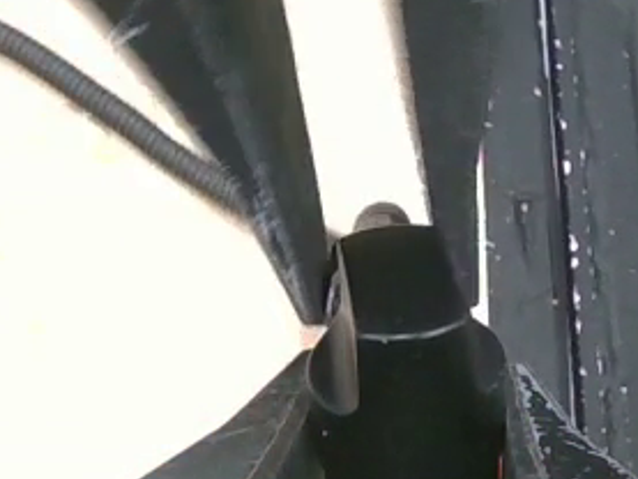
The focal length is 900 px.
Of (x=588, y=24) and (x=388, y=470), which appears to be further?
(x=588, y=24)

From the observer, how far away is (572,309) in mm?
408

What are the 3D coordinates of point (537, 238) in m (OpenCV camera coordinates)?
(0.105, 0.000, 0.422)

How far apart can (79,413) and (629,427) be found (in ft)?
0.771

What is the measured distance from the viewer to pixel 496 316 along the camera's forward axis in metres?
0.408

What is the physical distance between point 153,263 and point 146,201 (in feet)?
0.098

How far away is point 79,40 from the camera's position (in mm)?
447

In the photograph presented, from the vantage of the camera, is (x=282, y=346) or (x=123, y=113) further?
(x=123, y=113)

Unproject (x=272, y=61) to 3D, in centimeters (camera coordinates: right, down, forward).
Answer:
(-0.8, -3.2, 16.4)

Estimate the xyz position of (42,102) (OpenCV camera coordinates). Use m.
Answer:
(-0.124, -0.063, 0.435)

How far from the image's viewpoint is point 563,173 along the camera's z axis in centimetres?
43.2

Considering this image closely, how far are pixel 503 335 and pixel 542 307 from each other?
0.91 inches

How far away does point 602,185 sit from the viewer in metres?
0.429

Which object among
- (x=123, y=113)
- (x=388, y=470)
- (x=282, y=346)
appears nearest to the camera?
(x=388, y=470)

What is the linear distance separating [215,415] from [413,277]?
0.971ft

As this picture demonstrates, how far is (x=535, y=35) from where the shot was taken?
18.12 inches

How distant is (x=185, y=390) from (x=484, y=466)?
293mm

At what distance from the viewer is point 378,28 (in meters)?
0.458

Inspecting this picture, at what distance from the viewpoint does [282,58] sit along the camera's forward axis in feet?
0.568

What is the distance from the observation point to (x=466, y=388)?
0.104 metres

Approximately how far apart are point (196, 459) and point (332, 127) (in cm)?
34.4

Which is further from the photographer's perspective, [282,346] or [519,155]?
[519,155]

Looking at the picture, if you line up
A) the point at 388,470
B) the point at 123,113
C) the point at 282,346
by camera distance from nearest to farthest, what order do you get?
1. the point at 388,470
2. the point at 282,346
3. the point at 123,113
